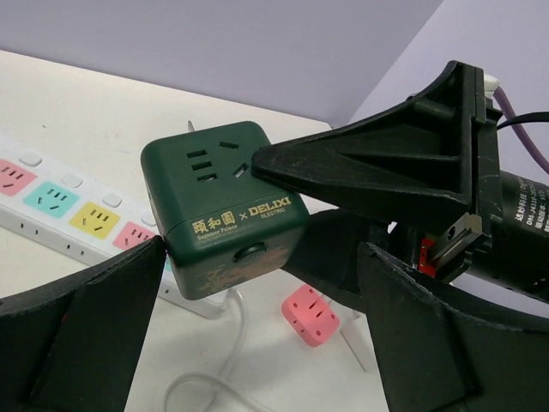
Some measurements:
If the image gets a direction arrow showing which way the pink adapter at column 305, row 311 must move to reach the gripper, does it point right or left?
Answer:
left
Which way, left or right, should a helper shove the pink adapter, as seen by the camera, so the gap between it and the gripper shrinks?
Answer:
left
Would the camera flash's light be weaker by the time it reached the pink adapter than at the dark green cube plug?
Answer:
yes
